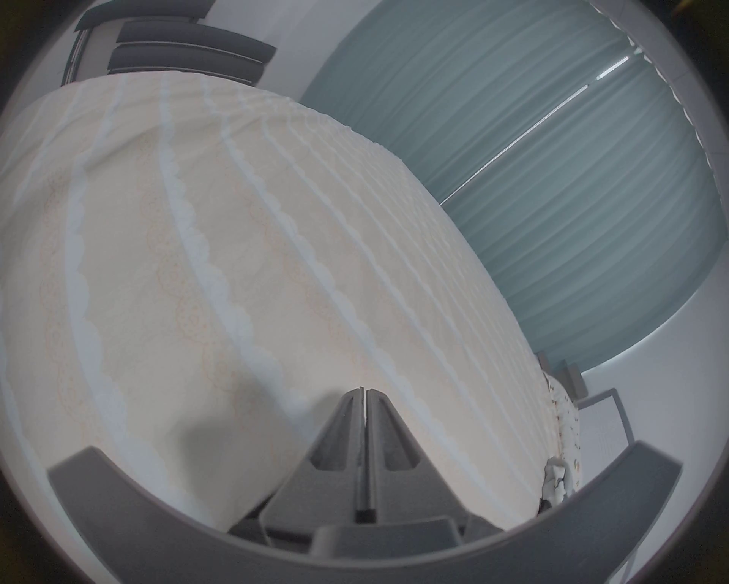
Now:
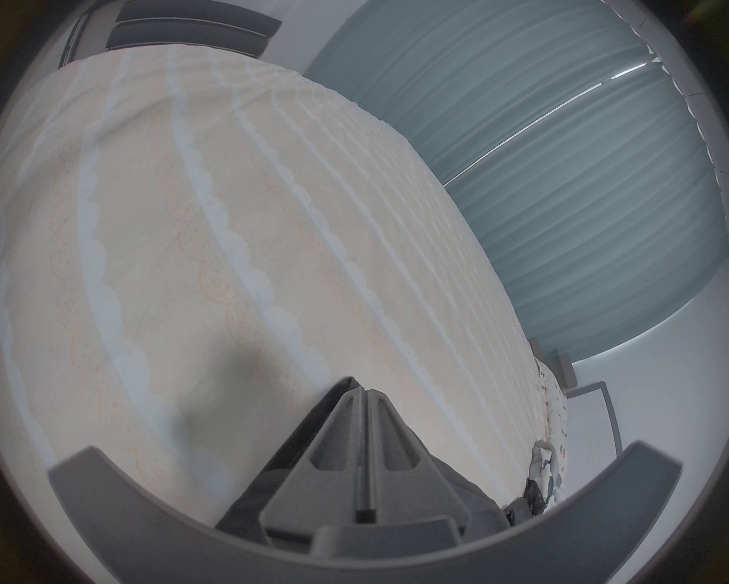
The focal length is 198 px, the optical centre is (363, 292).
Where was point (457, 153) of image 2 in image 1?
[451, 171]
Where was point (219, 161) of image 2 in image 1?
[203, 192]
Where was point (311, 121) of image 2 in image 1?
[302, 146]
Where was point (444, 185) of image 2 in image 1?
[441, 203]
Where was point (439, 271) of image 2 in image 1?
[438, 293]
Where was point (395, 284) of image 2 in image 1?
[388, 312]
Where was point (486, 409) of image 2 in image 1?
[493, 435]
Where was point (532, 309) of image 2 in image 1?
[537, 322]
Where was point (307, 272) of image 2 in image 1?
[290, 305]
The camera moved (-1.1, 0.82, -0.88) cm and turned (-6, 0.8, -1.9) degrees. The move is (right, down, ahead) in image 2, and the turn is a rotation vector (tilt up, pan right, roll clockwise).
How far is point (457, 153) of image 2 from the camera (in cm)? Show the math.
Same point in image 1: (451, 171)
Lens distortion: too large to triangulate
Depth ≈ 101.7 cm
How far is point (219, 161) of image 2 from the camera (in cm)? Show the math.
Same point in image 1: (203, 192)
Lens distortion: too large to triangulate
Depth ≈ 11.5 cm
